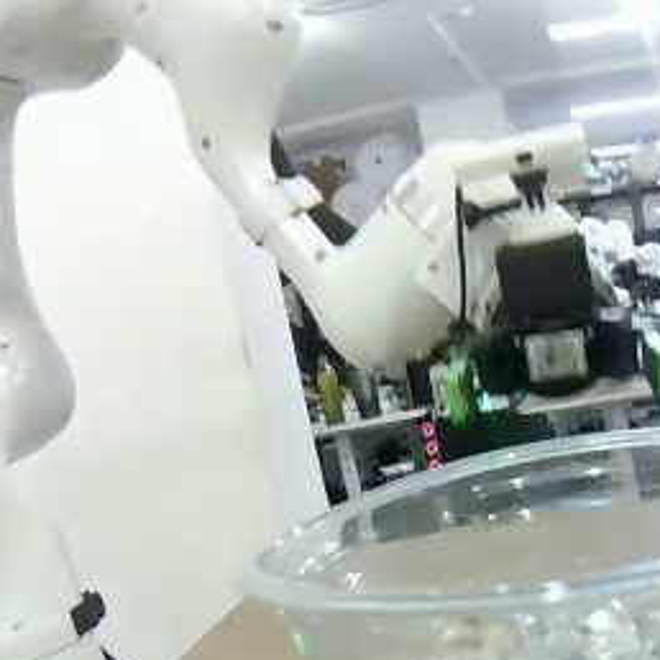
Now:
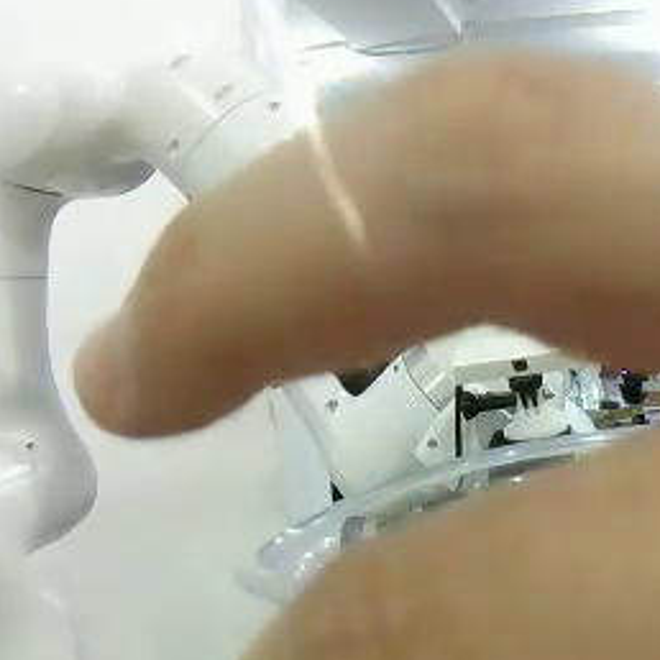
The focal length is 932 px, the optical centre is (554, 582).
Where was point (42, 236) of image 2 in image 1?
[6, 127]
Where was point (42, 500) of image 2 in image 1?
[19, 405]
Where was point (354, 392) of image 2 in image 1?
[342, 243]
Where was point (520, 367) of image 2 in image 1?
[524, 173]
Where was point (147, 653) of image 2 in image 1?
[138, 614]
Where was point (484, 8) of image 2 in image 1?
out of view
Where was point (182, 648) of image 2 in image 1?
[174, 604]
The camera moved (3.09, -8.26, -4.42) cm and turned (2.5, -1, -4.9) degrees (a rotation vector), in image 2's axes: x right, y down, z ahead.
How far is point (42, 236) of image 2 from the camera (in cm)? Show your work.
Match in image 1: (6, 127)
Lens distortion: too large to triangulate
Estimated depth ≈ 65.0 cm
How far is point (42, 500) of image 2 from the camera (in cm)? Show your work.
Match in image 1: (19, 405)
Lens distortion: too large to triangulate
Estimated depth ≈ 71.9 cm
